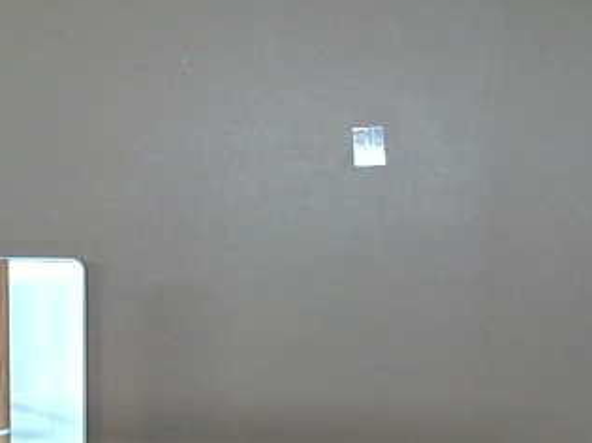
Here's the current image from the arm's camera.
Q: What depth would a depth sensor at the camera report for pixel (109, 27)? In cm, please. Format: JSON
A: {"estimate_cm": 59.4}
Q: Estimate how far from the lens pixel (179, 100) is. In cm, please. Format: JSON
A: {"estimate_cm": 58.9}
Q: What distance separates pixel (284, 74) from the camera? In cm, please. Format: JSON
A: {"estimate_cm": 58.8}
